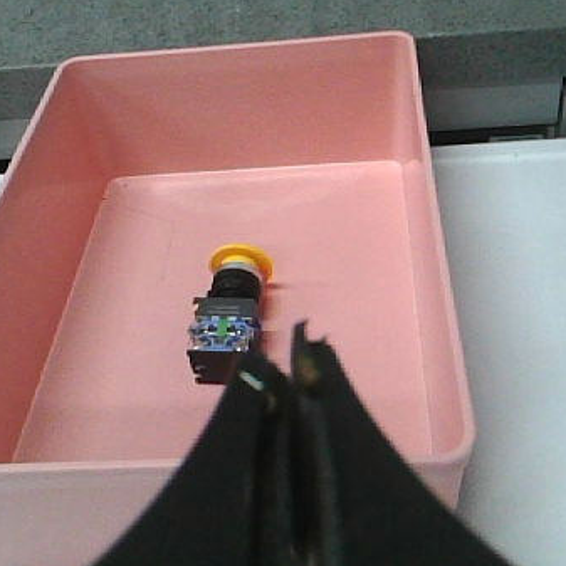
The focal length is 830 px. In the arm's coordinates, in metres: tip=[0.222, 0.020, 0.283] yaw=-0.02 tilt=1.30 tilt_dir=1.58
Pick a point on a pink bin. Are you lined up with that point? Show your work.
Pink bin: pixel (47, 407)
Spot straight below the gripper: below the picture
Offset right in the picture ≈ -0.166 m
Offset up in the picture ≈ 0.223 m
Picture right, in the arm's axes = (cos(yaw), sin(yaw)) = (cos(-0.02), sin(-0.02)) = (1.000, -0.020)
Picture up, in the arm's axes = (-sin(yaw), cos(yaw)) = (0.020, 1.000)
Move = offset right × picture right + offset up × picture up = -0.166 × (1.000, -0.020) + 0.223 × (0.020, 1.000) = (-0.162, 0.226) m
Goal = tip + move = (0.222, 0.020) + (-0.162, 0.226) = (0.060, 0.246) m
Distance to move = √((-0.162)² + 0.226²) = 0.278 m
Lined up (within 0.02 m)? 0.278 ≥ 0.02, so no
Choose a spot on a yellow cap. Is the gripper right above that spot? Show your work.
Yellow cap: pixel (237, 252)
Spot straight below the gripper: below the picture
Offset right in the picture ≈ -0.057 m
Offset up in the picture ≈ 0.298 m
Picture right, in the arm's axes = (cos(yaw), sin(yaw)) = (cos(-0.02), sin(-0.02)) = (1.000, -0.020)
Picture up, in the arm's axes = (-sin(yaw), cos(yaw)) = (0.020, 1.000)
Move = offset right × picture right + offset up × picture up = -0.057 × (1.000, -0.020) + 0.298 × (0.020, 1.000) = (-0.051, 0.299) m
Goal = tip + move = (0.222, 0.020) + (-0.051, 0.299) = (0.171, 0.319) m
Distance to move = √((-0.051)² + 0.299²) = 0.303 m
Lined up (within 0.02 m)? 0.303 ≥ 0.02, so no
